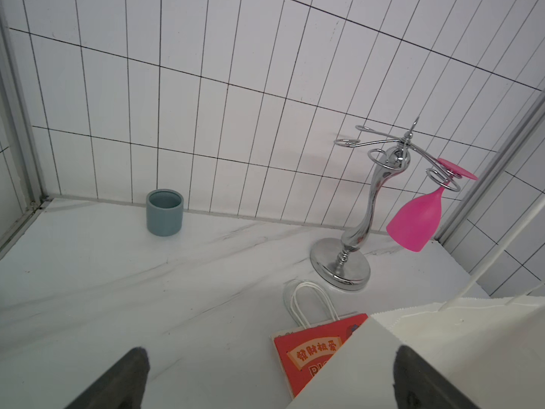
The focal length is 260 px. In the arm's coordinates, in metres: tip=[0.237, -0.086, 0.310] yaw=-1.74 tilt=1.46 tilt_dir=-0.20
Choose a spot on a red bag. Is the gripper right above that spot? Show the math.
Red bag: at (313, 358)
Going straight down, the gripper lands: below the image
Error right in the image ~ 0.163 m
Error up in the image ~ 0.169 m
Image right, in the arm's axes = (cos(yaw), sin(yaw)) = (cos(-1.74), sin(-1.74)) = (-0.168, -0.986)
Image up, in the arm's axes = (-sin(yaw), cos(yaw)) = (0.986, -0.168)
Move = error right * image right + error up * image up = 0.163 * (-0.168, -0.986) + 0.169 * (0.986, -0.168) = (0.139, -0.189) m
Target = tip + move = (0.237, -0.086) + (0.139, -0.189) = (0.376, -0.275) m
Length of the move = sqrt(0.139**2 + (-0.189)**2) = 0.235 m
Lined up (within 0.02 m)? 0.235 >= 0.02, so no
